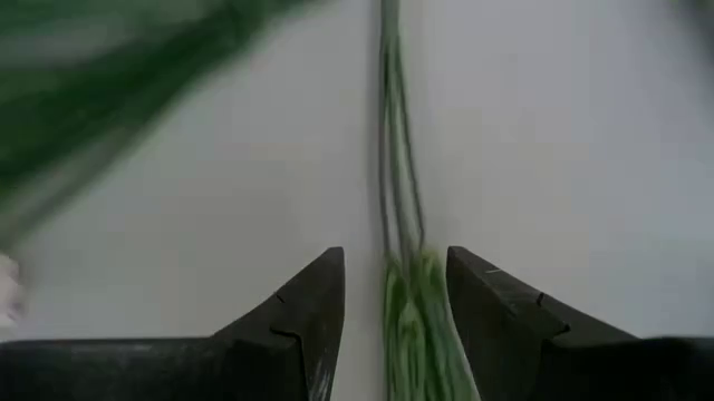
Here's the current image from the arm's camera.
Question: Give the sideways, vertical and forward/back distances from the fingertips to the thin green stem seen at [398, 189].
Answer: 0.4 cm to the right, 1.0 cm up, 4.0 cm forward

